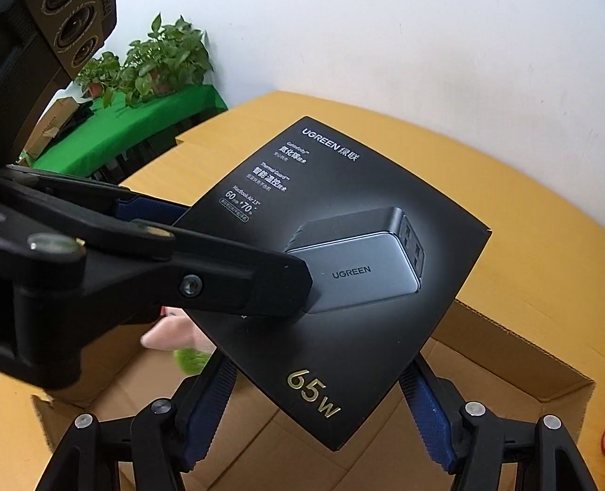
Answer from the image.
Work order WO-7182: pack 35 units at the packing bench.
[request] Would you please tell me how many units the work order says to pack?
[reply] 35 units
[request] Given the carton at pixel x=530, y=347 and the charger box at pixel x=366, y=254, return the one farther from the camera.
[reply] the carton
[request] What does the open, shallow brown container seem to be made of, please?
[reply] Corrugated cardboard
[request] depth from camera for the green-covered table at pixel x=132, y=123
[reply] 89.0 cm
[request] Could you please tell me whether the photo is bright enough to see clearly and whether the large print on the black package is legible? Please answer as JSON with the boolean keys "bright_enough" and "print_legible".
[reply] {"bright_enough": true, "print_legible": true}
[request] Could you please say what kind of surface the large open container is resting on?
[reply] A yellowish wooden tabletop
